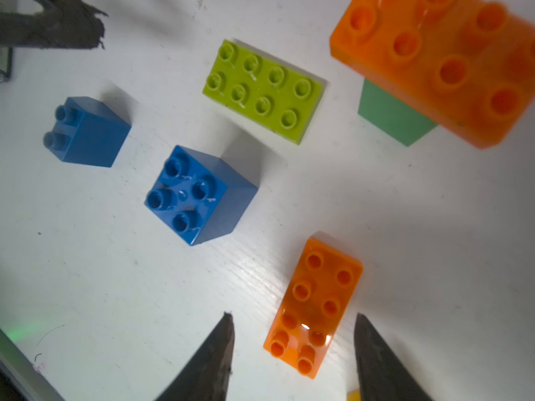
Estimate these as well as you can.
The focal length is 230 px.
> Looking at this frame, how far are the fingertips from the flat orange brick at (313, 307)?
About 2.5 centimetres.
